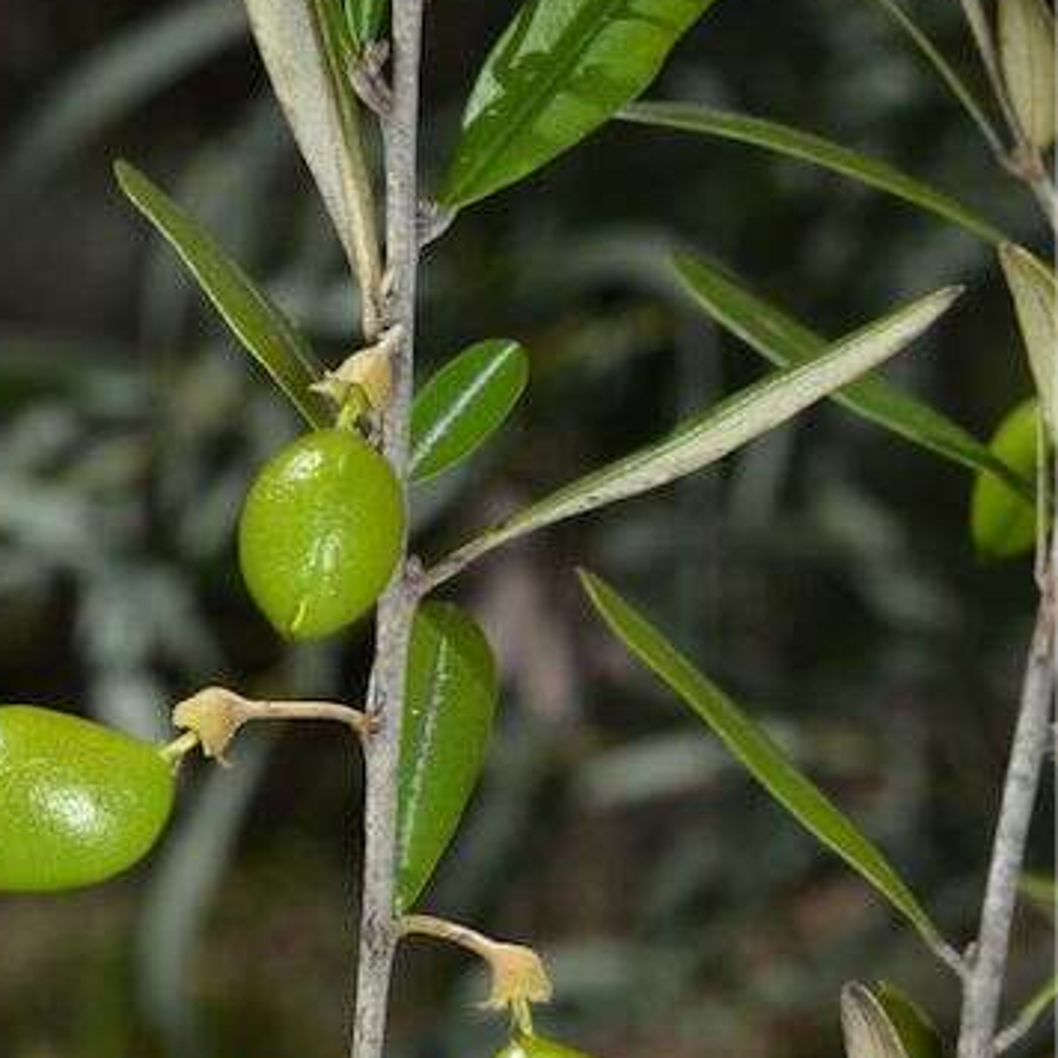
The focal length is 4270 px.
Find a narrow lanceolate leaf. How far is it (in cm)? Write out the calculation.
Pixel: (720, 429)
Opposite edges: (447, 566), (952, 298)
Apparent span = sqrt((952 - 447)**2 + (566 - 298)**2) = 572 px
Real span ~ 2.7 cm
Distance = focal length * real span / apparent span = 4270 * 2.7 / 572 = 20.2 cm
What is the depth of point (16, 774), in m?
0.195
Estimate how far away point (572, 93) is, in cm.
21.5
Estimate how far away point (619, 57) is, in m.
0.217
